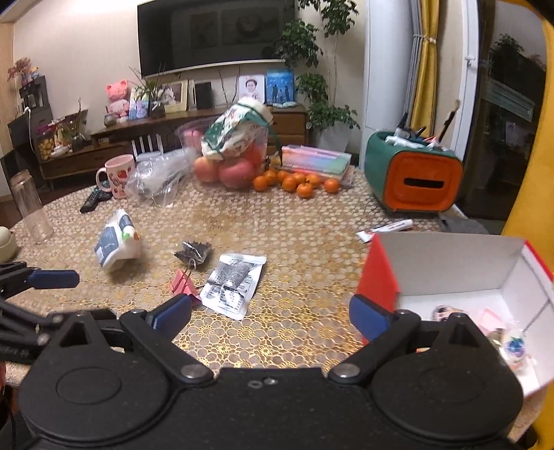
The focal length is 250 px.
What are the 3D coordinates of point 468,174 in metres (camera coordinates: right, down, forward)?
(1.268, -0.400, 1.270)

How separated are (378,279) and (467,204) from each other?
5.261ft

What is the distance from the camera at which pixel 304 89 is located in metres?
1.556

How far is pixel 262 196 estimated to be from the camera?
0.565 metres

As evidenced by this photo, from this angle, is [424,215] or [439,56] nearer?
[424,215]

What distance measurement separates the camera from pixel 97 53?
4.562 ft

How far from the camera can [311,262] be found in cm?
38.9

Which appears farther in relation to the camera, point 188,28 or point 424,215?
point 188,28

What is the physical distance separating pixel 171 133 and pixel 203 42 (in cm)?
75.1

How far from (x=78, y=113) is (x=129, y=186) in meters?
1.976

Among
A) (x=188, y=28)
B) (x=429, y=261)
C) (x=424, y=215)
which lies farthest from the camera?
(x=188, y=28)

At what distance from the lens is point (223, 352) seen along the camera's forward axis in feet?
0.887

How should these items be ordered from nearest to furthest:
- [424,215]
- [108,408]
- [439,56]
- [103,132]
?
[108,408] < [424,215] < [439,56] < [103,132]

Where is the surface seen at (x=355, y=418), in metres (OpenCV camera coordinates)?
(0.016, 0.035, 0.039)

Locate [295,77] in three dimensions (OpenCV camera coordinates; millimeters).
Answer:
(174, -1157, 1621)

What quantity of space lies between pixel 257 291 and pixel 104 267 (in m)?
0.238

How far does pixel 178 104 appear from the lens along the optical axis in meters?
1.724

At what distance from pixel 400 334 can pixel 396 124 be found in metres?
1.679

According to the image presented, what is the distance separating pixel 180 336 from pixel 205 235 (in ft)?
0.684

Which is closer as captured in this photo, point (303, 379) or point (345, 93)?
point (303, 379)

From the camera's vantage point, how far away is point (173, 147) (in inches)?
72.71

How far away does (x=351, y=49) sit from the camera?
1357mm

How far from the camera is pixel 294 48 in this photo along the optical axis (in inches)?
51.16
